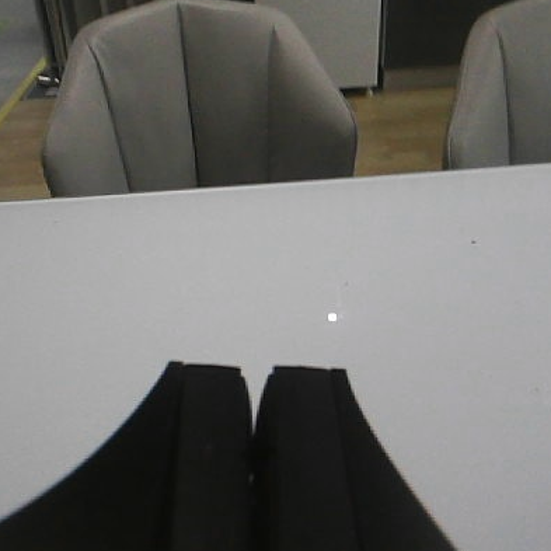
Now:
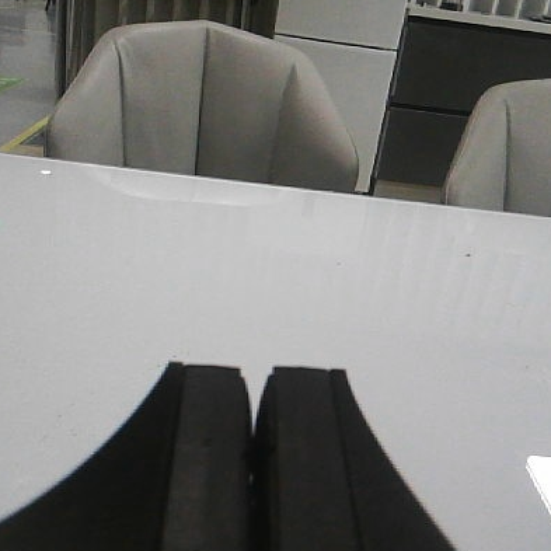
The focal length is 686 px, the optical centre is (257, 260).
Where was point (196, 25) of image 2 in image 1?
[166, 4]
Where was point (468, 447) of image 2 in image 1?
[482, 507]
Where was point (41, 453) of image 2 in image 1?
out of view
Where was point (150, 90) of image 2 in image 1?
[134, 86]
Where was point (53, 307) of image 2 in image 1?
[85, 407]
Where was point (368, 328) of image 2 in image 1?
[379, 369]
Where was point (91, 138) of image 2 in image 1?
[87, 152]
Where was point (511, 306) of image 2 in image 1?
[517, 306]
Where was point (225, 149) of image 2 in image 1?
[220, 129]
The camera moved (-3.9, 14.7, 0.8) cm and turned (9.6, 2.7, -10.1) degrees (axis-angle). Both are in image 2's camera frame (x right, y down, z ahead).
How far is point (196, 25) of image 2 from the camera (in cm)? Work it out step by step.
Match in image 1: (166, 4)
Lens distortion: small
Corrected for the turn = (166, 4) rotated by (-9.6, -2.7, 10.1) degrees = (173, 113)
Parallax in y = 113 - 25 = 88 px
Pixels from centre = 113 - 260 = -147 px
Depth = (focal length * move down - pixels from centre * move ahead) / parallax = (686 * 14.7 - (-147) * 0.8) / 88 = (10084.2 - (-117.6)) / 88 = 10201.8 / 88 = 115.9 cm
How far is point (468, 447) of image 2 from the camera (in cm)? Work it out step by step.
Match in image 1: (482, 507)
Lens distortion: small
Corrected for the turn = (482, 507) rotated by (-9.6, -2.7, 10.1) degrees = (404, 678)
Parallax in y = 678 - 447 = 231 px
Pixels from centre = 678 - 260 = 418 px
Depth = (focal length * move down - pixels from centre * move ahead) / parallax = (686 * 14.7 - 418 * 0.8) / 231 = (10084.2 - 334.4) / 231 = 9749.8 / 231 = 42.2 cm
